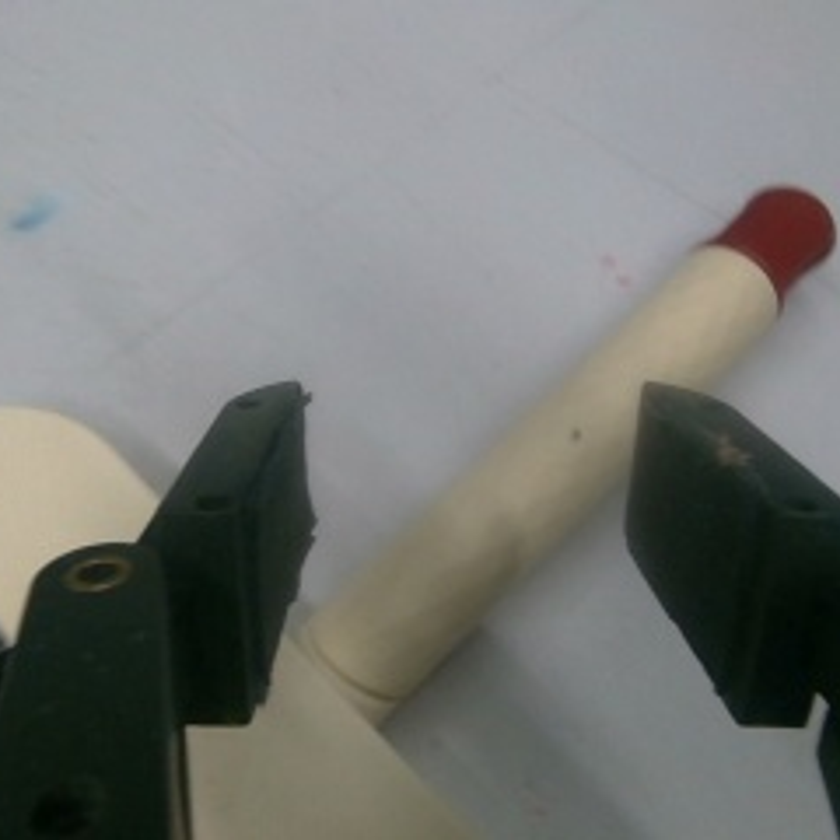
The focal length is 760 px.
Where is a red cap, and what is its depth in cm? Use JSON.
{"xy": [778, 229], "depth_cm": 17.0}
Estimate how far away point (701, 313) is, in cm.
15.9
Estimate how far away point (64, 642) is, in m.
0.059
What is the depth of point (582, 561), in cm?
14.7
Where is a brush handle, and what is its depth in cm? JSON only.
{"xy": [579, 463], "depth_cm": 14.6}
